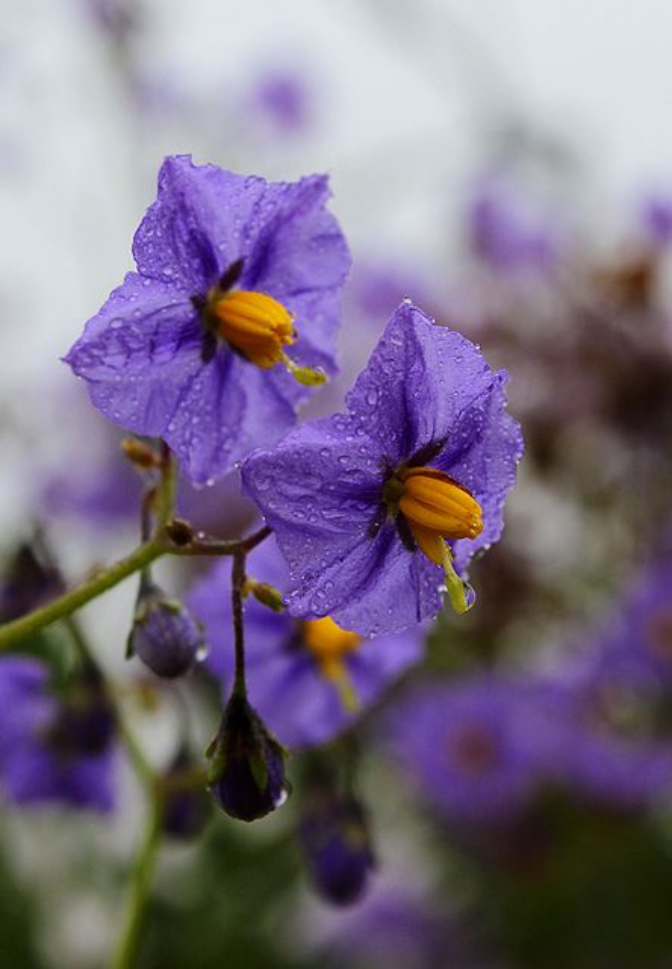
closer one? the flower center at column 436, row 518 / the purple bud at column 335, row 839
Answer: the flower center
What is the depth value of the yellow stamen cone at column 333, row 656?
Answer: 263 millimetres
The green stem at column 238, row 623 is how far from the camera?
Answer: 211 millimetres
